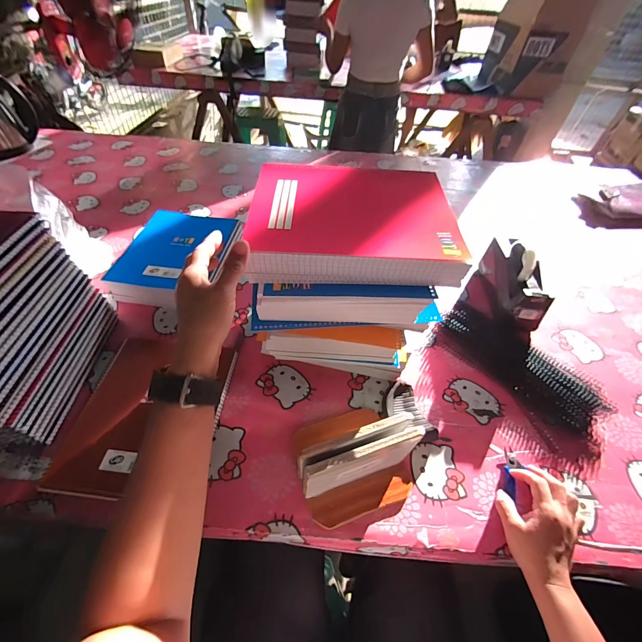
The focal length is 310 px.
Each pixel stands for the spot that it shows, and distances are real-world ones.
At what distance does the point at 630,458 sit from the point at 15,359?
2.910 feet

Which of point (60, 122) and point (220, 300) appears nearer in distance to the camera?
point (220, 300)

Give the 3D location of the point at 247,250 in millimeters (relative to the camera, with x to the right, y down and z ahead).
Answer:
(-70, -66, 292)

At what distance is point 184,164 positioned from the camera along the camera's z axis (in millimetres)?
1033

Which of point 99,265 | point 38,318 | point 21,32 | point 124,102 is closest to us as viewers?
point 38,318

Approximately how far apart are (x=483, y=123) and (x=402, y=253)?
2.03m

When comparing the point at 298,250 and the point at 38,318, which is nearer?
the point at 298,250

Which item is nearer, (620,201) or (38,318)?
(38,318)

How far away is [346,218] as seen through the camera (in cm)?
38.4

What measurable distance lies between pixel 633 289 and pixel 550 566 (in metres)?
0.70

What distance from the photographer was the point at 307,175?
43.9cm

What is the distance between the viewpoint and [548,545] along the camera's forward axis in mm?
364

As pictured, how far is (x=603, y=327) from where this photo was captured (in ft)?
2.18

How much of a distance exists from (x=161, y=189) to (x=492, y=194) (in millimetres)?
1133

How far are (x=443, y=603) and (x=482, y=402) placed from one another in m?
0.30

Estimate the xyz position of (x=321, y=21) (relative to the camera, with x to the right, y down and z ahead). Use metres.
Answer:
(0.000, -1.491, 1.594)

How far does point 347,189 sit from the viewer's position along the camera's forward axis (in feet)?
1.39

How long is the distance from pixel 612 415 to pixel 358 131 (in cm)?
155.0

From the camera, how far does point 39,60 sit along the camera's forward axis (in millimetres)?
1332

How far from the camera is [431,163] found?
3.669 ft

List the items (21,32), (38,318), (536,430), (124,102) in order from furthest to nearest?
(124,102), (21,32), (536,430), (38,318)

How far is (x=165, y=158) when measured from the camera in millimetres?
1057

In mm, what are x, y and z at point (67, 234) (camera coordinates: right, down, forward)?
(-532, -180, 638)
